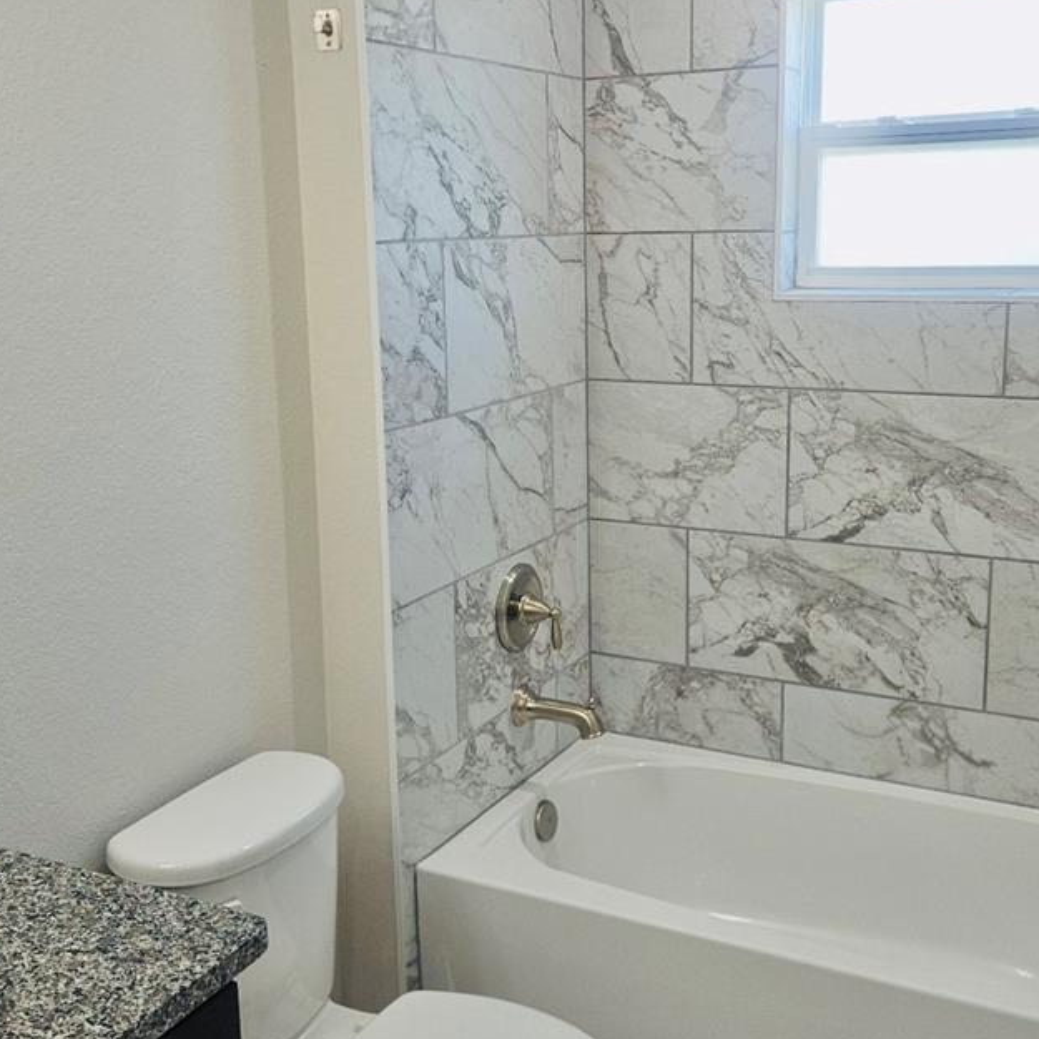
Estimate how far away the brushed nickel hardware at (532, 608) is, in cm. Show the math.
Edges: (523, 563), (523, 653)
Real size ≈ 17.9 cm
Apparent size = 653 - 563 = 90 px
Focal length ≈ 1320 px
Depth = focal length · real size / apparent size = 1320 · 17.9 / 90 = 262.5 cm
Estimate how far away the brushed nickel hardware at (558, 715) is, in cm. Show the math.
Edges: (510, 705), (604, 723)
Real size ≈ 18.9 cm
Apparent size = √((604 - 510)² + (723 - 705)²) = 96 px
Depth = focal length · real size / apparent size = 1320 · 18.9 / 96 = 259.9 cm
